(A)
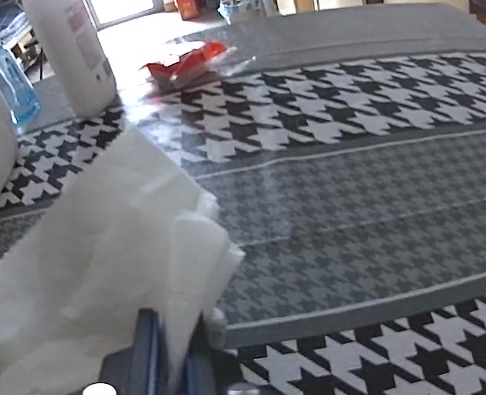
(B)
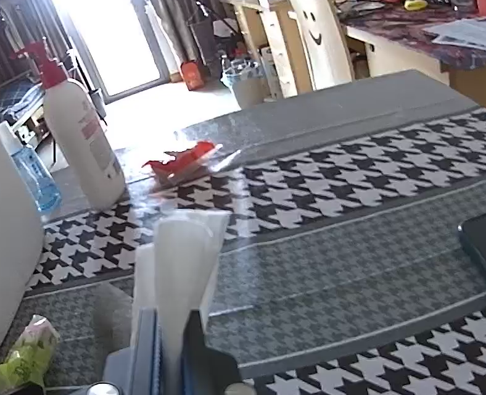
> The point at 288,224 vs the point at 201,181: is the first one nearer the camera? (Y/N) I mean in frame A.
Y
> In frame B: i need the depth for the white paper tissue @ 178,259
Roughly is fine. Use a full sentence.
The white paper tissue @ 178,259 sits 106 mm from the camera.
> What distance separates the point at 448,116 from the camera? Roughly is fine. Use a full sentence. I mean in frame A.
Looking through the camera, the point at 448,116 is about 242 mm away.
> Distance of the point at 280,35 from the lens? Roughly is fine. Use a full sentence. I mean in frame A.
Looking through the camera, the point at 280,35 is about 387 mm away.
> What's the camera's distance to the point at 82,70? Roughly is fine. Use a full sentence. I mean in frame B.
The point at 82,70 has a depth from the camera of 3382 mm.
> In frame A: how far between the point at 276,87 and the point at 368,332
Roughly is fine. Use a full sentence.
In the real scene, the point at 276,87 and the point at 368,332 are separated by 214 mm, point to point.
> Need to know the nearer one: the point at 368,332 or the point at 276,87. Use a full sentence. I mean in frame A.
Comparing the point at 368,332 and the point at 276,87, the smaller distance from the camera belongs to the point at 368,332.
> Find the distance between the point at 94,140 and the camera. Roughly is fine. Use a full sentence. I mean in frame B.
From where the picture was taken, the point at 94,140 is about 373 mm away.
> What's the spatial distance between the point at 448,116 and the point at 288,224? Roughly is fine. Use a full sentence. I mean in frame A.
As the crow flies, the point at 448,116 to the point at 288,224 is 155 mm.
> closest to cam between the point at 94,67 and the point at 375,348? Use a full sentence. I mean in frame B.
Looking at the point at 94,67 and the point at 375,348, the camera sits closer to the point at 375,348.
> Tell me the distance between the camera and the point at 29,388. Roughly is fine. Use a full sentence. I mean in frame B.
The camera's distance to the point at 29,388 comes out to 176 mm.
